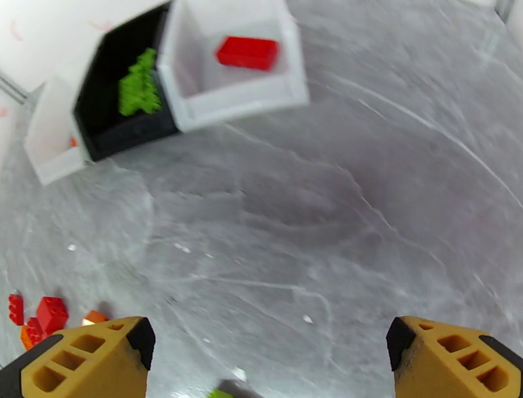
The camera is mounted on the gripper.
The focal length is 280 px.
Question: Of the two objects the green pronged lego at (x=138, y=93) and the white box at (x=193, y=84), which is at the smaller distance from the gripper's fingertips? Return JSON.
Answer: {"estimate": "white box"}

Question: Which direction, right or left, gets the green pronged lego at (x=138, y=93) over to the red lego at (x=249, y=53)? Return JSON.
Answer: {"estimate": "right"}

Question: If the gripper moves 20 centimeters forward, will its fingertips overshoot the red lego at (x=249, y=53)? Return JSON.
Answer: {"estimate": false}

